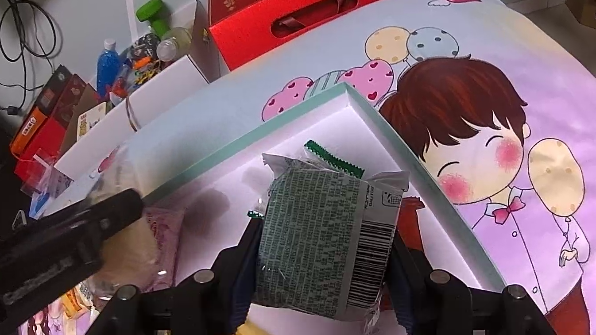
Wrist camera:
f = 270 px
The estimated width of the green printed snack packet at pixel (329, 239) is 5 cm.
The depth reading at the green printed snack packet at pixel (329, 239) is 10 cm.
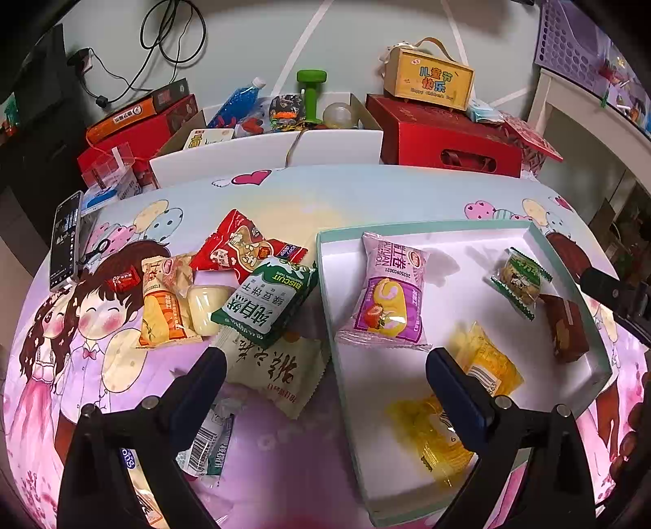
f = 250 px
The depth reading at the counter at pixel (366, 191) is 30 cm.
